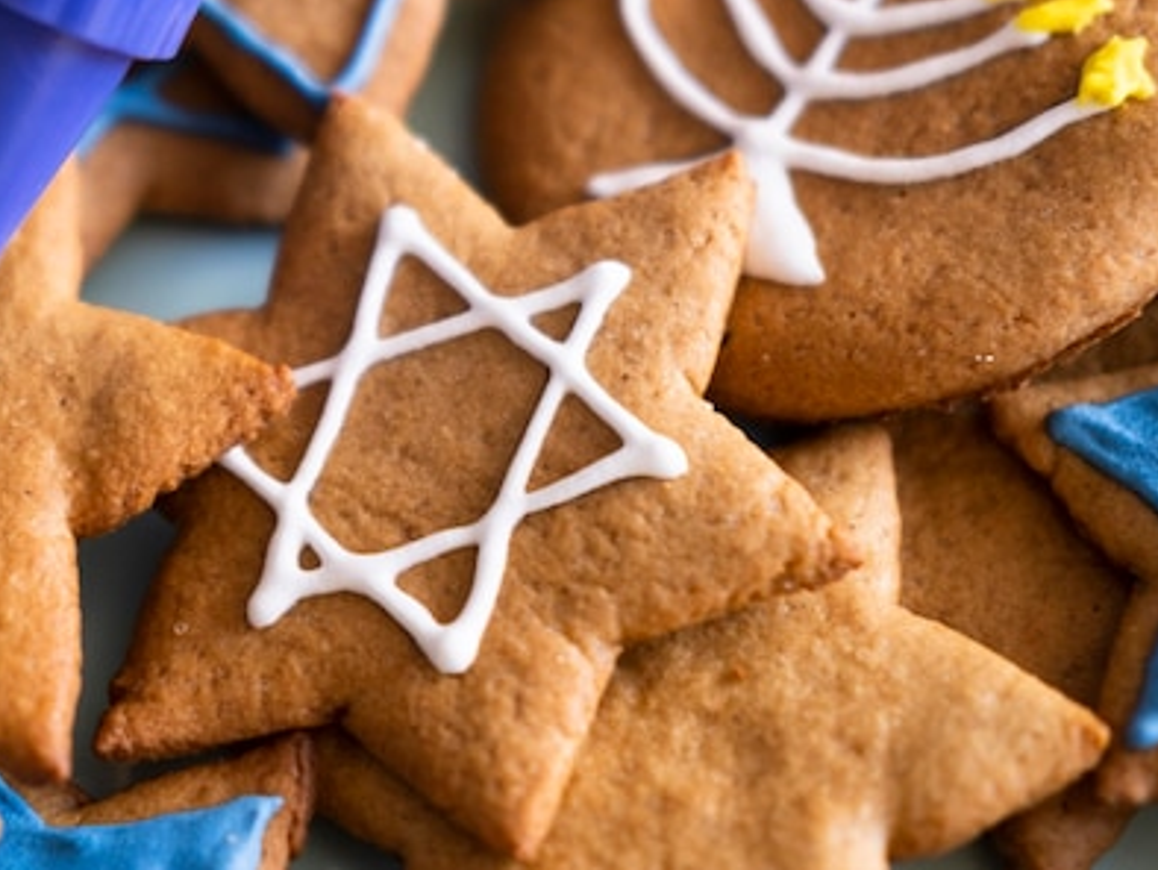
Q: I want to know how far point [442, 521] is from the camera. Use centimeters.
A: The camera is 29cm from point [442, 521].
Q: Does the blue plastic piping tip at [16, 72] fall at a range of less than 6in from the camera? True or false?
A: False
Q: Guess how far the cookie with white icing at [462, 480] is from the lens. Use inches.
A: 11in from the camera.
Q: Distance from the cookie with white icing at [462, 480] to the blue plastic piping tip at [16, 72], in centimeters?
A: Just about 6cm.
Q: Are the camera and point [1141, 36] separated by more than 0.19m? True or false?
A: True
